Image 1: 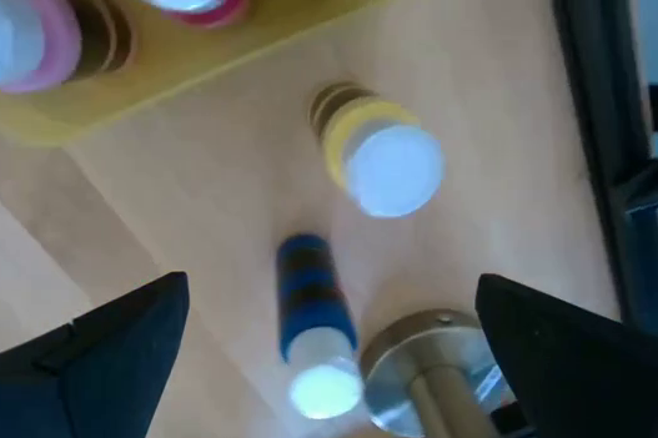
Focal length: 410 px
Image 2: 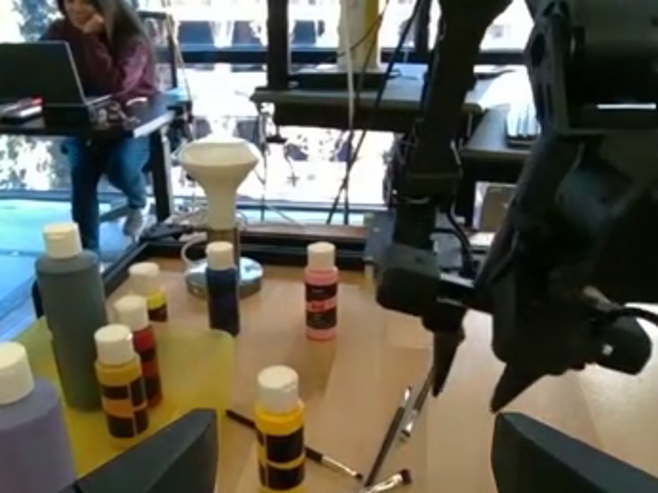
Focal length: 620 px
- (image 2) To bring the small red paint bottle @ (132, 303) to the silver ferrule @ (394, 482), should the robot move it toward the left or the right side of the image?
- Right.
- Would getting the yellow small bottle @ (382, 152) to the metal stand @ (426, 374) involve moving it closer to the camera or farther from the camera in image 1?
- Farther.
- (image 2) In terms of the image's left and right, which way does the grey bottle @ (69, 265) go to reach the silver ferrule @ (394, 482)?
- Right.
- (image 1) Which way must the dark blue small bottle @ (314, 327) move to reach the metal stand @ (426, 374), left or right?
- Right.
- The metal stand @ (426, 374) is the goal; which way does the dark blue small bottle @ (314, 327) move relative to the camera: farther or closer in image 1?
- Farther.
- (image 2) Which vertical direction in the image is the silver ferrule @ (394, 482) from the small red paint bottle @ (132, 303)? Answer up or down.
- Down.
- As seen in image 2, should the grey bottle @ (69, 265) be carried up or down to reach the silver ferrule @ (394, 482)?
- Down.
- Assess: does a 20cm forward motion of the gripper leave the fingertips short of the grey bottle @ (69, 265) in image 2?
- Yes.
